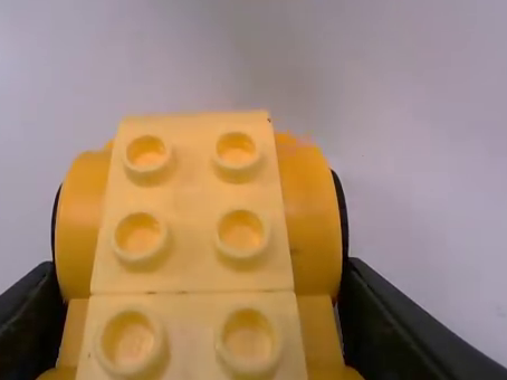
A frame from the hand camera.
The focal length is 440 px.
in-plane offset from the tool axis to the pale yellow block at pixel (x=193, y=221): left by 0.002 m, then up by 0.026 m
